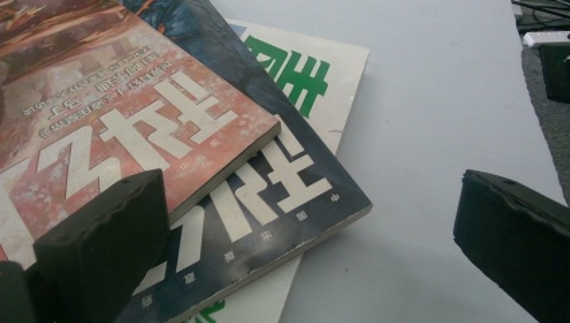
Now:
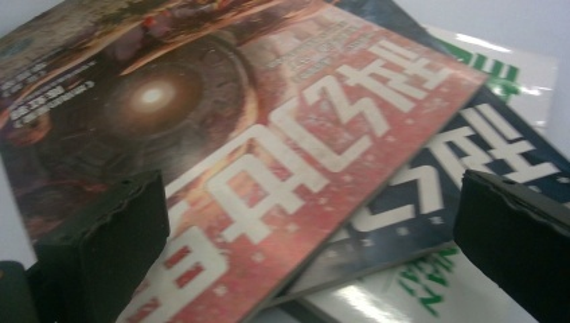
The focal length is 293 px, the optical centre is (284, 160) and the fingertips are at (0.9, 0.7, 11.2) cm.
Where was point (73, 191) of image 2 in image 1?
out of view
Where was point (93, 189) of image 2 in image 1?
out of view
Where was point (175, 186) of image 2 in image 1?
out of view
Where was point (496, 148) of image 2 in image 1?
[275, 170]
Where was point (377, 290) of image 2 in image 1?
out of view
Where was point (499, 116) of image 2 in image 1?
[288, 131]
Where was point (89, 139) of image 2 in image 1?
out of view
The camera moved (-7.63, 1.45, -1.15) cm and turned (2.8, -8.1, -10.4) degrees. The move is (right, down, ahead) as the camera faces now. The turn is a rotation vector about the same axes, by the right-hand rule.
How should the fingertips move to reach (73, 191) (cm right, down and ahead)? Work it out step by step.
Match in image 1: out of view, so can't triangulate
Depth by eye ≈ 9.6 cm
Right of the camera = (x - centre x) × depth / focal length = (73 - 284) × 9.6 / 293 = -6.9 cm
Down from the camera = (y - centre y) × depth / focal length = (191 - 160) × 9.6 / 293 = 1.0 cm
Offset = (right, down, depth) - fingertips = (-6.9, 1.0, 9.6) - (0.9, 0.7, 11.2) = (-7.8, 0.3, -1.6) cm
Between the fingers? no
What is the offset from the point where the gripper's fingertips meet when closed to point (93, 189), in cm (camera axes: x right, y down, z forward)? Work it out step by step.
Match in image 1: out of view, so can't triangulate
Depth by eye ≈ 9.7 cm
Right of the camera = (x - centre x) × depth / focal length = (93 - 284) × 9.7 / 293 = -6.3 cm
Down from the camera = (y - centre y) × depth / focal length = (189 - 160) × 9.7 / 293 = 1.0 cm
Offset = (right, down, depth) - fingertips = (-6.3, 1.0, 9.7) - (0.9, 0.7, 11.2) = (-7.2, 0.3, -1.5) cm
Between the fingers? no
